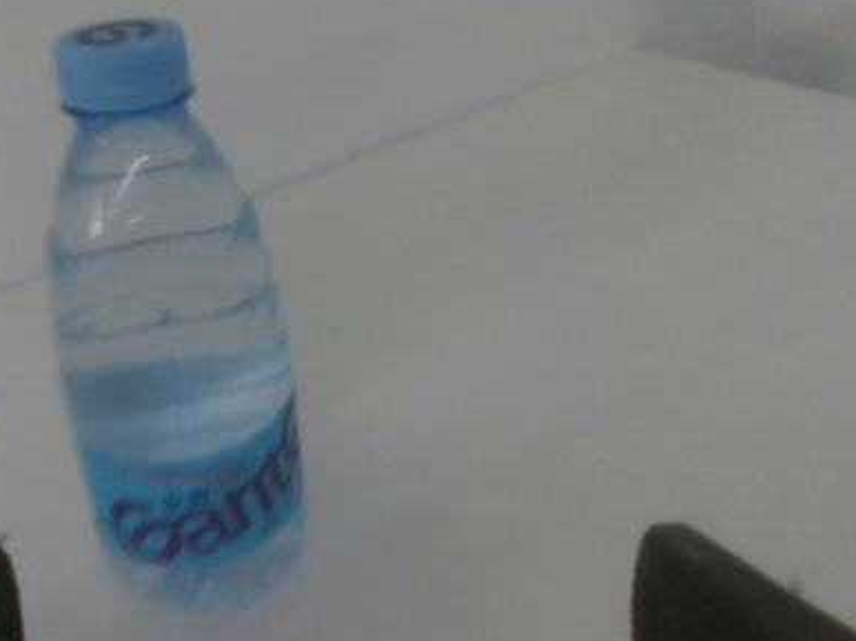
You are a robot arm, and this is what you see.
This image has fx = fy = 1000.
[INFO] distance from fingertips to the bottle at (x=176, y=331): 14.6 centimetres
